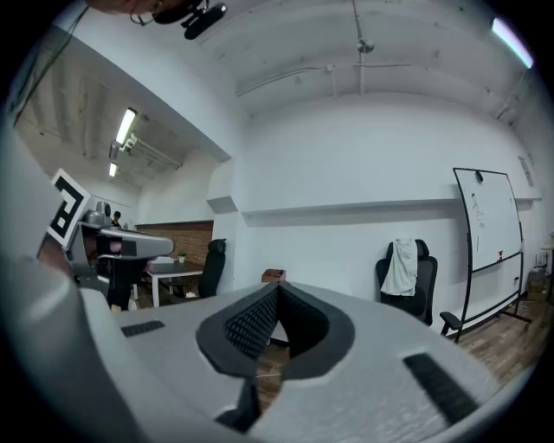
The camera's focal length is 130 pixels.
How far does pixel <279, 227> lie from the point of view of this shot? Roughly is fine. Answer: around 1.4 m
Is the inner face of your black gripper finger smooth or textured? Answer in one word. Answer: Textured
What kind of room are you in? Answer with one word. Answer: Office
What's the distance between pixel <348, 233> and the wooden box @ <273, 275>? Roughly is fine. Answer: around 0.8 m
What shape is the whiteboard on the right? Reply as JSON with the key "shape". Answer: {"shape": "rectangular"}
